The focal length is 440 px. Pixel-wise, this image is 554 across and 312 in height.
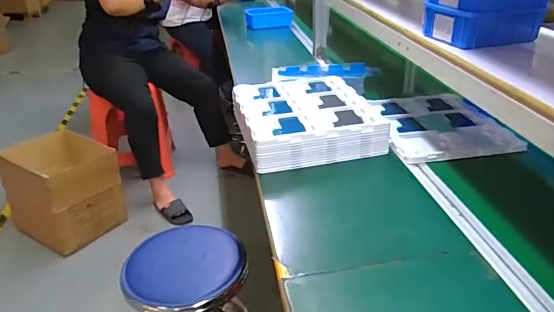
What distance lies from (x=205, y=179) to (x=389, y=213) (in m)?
1.506

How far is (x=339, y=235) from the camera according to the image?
0.692 m

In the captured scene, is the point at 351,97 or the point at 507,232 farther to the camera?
the point at 351,97

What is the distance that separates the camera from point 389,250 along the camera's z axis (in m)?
0.649

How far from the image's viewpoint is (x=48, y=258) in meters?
1.625

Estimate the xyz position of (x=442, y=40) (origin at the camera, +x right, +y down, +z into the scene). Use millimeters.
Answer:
(305, -210, 781)

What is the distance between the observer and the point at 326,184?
831 mm

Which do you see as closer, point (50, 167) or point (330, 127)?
point (330, 127)

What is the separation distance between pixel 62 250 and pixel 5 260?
0.188 m

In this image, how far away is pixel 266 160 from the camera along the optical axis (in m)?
0.836

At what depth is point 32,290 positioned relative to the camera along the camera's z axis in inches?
59.06

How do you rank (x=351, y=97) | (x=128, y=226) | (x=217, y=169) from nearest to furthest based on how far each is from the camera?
(x=351, y=97), (x=128, y=226), (x=217, y=169)

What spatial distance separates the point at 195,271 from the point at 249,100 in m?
0.444

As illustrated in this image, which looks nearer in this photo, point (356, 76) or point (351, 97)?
point (351, 97)

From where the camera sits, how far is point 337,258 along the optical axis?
2.122 ft

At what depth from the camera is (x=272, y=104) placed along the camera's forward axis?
0.957m

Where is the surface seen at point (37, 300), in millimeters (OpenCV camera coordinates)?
(-768, 464, 1471)

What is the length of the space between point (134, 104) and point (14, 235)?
26.26 inches

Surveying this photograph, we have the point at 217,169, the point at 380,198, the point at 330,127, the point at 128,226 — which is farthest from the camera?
the point at 217,169

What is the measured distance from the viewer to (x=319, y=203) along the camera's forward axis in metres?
0.778

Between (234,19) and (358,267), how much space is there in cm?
211.3

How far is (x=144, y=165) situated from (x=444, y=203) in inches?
58.92

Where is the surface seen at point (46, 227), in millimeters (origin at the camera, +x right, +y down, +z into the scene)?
(-814, 255, 1624)
